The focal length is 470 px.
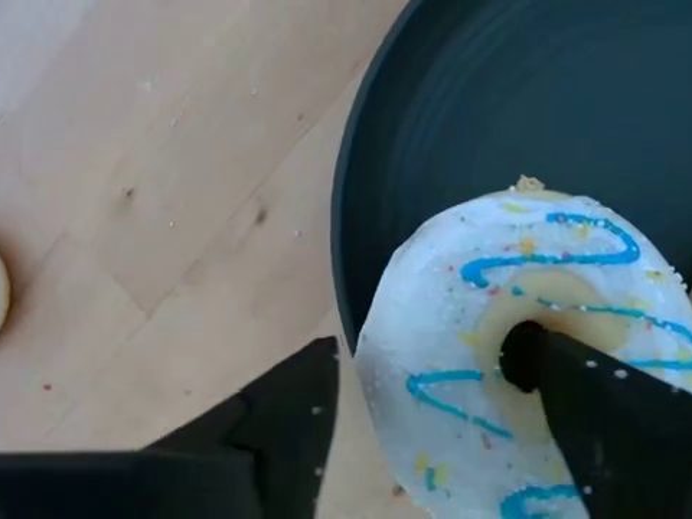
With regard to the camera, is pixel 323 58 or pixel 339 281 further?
pixel 323 58

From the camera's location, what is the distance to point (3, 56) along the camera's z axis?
0.187 meters

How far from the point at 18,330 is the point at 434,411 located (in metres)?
0.161

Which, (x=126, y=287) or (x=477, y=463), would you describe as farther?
(x=126, y=287)

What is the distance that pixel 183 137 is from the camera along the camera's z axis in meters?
0.169

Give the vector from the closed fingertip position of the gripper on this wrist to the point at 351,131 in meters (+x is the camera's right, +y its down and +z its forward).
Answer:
(-0.019, -0.055, 0.019)

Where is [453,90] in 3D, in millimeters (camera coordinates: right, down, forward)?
(30, -48, 129)

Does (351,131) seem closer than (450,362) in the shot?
No

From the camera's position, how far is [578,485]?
3.28 inches

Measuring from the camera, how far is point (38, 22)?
18.4 centimetres

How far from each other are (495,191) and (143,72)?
5.15 inches

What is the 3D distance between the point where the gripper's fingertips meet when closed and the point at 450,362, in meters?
0.010

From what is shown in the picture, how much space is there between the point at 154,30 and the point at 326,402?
15.0 centimetres

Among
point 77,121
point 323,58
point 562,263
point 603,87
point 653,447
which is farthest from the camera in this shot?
point 77,121

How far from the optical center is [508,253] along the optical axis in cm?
9.7

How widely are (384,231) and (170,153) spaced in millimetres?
86

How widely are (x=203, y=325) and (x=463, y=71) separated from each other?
0.380ft

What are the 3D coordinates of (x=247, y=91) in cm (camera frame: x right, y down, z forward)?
(-3.3, -5.7, 16.4)

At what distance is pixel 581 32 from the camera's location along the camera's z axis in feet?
0.403

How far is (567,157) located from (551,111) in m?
0.014

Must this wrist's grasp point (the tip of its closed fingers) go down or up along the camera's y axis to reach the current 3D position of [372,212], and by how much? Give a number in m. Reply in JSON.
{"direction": "up", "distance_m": 0.033}

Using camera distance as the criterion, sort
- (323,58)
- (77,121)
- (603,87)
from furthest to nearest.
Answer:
1. (77,121)
2. (323,58)
3. (603,87)

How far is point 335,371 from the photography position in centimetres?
9.9

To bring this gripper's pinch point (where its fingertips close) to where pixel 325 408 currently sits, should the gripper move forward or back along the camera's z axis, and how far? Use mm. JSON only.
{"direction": "back", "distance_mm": 17}

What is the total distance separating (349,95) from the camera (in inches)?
6.11

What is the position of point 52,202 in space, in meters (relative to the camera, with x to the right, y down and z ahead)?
(-0.106, -0.021, 0.180)

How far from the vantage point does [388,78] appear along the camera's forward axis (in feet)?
0.414
